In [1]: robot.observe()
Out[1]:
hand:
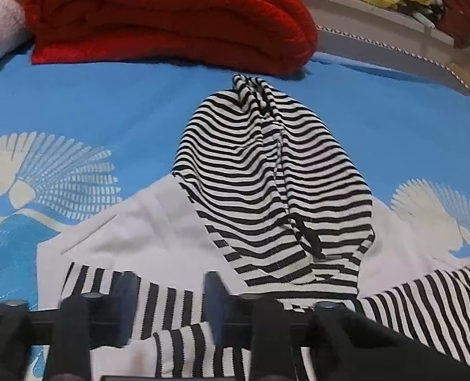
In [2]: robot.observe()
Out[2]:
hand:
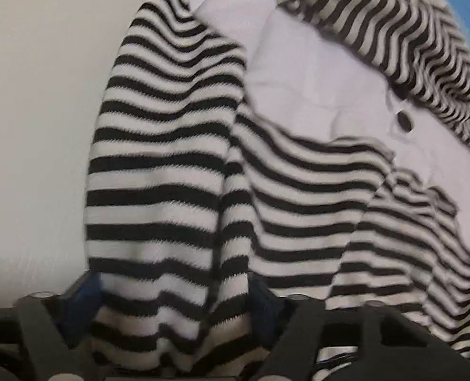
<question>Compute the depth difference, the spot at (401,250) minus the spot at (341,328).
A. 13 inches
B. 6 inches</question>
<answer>B</answer>
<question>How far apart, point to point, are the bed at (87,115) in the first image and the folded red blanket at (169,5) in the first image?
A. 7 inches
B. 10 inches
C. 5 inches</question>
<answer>B</answer>
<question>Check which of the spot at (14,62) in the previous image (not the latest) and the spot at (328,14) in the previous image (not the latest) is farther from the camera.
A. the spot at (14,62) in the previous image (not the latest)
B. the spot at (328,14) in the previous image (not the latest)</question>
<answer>B</answer>
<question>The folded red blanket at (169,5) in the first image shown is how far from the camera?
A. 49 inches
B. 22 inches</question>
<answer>B</answer>
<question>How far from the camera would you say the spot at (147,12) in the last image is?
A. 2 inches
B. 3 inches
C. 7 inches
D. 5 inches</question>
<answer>C</answer>
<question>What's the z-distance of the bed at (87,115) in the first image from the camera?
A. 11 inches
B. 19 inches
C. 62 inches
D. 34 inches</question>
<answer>B</answer>
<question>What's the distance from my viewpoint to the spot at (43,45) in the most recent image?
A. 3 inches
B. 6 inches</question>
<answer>B</answer>
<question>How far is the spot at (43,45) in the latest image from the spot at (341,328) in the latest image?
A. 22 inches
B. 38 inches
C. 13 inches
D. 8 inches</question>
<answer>D</answer>
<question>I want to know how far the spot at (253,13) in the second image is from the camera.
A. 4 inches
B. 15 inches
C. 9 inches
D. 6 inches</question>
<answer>C</answer>
